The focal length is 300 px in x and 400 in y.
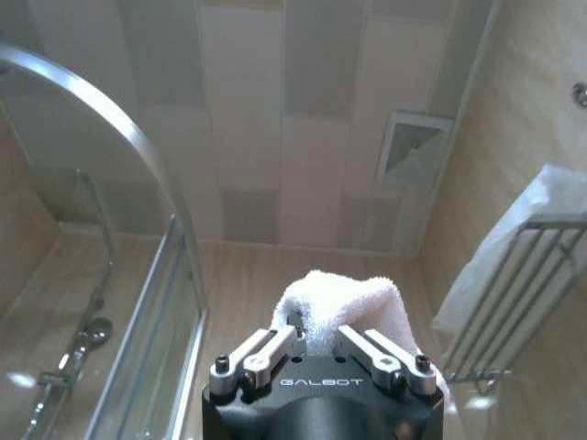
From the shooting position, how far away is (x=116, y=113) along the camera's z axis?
2.876ft

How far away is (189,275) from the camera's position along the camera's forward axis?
1184 millimetres

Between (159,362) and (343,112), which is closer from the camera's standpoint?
(159,362)

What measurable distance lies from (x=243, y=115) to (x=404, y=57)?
65.6 cm

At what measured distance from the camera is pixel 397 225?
5.038ft

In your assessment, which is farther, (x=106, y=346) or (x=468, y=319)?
(x=106, y=346)

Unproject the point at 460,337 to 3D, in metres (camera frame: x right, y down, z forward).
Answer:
(0.458, 0.237, 0.827)

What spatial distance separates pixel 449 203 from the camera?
131.2cm

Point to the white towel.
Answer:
[341, 307]

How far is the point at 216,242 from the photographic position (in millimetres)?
1616

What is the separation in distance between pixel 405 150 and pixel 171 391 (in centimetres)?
119.0

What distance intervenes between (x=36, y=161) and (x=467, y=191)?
6.155 feet

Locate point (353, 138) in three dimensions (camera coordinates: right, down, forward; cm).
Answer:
(24.7, -28.1, 130.0)

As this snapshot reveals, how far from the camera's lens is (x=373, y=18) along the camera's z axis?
3.474 feet

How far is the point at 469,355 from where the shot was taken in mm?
880

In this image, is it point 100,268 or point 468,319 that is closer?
point 468,319

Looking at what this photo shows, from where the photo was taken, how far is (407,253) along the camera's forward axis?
64.45 inches

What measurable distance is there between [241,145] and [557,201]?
1083 millimetres
